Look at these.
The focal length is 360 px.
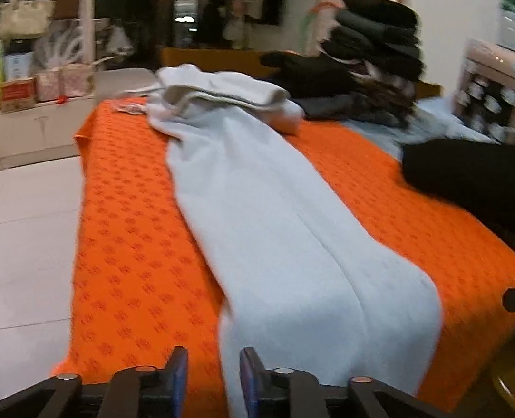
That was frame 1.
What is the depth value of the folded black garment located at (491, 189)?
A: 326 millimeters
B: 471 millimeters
B
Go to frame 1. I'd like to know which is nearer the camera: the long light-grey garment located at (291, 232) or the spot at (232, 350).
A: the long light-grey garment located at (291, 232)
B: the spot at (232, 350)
B
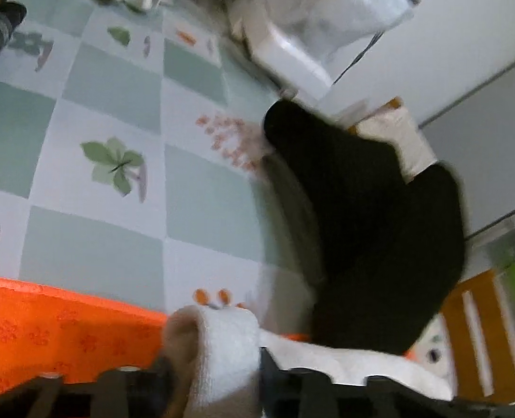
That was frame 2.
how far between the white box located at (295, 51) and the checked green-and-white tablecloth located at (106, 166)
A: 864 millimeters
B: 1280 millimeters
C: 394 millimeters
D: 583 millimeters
C
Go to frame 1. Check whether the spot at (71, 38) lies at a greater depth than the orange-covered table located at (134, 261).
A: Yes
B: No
A
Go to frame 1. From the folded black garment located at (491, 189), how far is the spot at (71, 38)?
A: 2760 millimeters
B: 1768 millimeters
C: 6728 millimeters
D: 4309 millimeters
A
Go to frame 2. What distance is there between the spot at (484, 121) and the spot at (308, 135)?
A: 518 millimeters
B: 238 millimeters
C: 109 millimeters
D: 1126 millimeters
D
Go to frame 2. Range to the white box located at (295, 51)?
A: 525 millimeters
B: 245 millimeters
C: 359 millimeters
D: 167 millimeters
A
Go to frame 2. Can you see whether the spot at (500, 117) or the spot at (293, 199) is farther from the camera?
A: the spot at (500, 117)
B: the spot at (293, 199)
A
